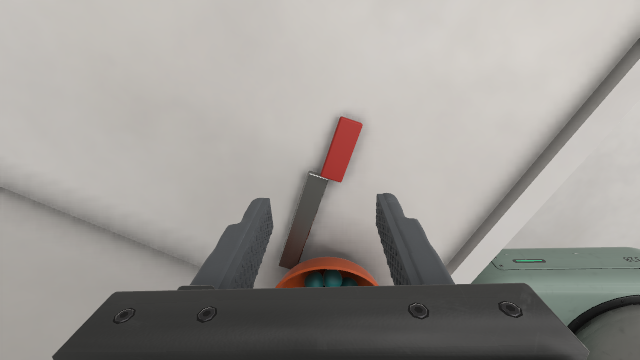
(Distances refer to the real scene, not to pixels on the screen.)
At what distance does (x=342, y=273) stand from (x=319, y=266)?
0.192 ft

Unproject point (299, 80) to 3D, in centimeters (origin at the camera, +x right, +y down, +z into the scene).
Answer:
(-1.8, -8.8, 24.8)

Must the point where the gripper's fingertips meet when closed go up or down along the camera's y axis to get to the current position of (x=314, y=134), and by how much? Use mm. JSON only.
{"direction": "up", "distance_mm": 61}

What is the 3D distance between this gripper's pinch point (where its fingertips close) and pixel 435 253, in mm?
72

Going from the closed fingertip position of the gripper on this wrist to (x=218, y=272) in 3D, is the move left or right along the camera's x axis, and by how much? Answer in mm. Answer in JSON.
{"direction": "left", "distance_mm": 38}

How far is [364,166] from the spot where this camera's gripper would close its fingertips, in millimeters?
124

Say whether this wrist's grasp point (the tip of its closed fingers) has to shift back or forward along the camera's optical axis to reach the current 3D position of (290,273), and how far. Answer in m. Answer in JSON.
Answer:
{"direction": "forward", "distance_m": 0.117}

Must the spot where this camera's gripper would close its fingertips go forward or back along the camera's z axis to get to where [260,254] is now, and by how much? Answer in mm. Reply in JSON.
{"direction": "back", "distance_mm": 29}

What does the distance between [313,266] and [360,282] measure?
75mm

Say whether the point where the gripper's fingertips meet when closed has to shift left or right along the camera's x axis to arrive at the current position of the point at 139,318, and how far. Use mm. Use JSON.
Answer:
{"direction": "left", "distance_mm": 46}

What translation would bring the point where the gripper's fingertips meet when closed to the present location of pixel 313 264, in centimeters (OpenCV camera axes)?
(-0.8, 6.5, 11.3)

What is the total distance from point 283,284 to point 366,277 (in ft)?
0.309

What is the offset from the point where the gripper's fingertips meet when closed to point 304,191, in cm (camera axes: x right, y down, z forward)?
(-1.8, -0.6, 11.7)

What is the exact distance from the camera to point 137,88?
25.6 cm

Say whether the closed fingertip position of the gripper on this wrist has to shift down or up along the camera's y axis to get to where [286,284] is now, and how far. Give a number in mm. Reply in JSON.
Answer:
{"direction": "down", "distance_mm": 99}

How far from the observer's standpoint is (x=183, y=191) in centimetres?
29.4

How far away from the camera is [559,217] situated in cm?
122.6

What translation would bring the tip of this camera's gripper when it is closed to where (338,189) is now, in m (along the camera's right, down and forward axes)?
(0.017, -0.008, 0.123)

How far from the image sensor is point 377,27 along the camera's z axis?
230 millimetres

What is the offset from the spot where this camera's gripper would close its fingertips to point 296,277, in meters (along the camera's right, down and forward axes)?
(-0.028, 0.091, 0.151)
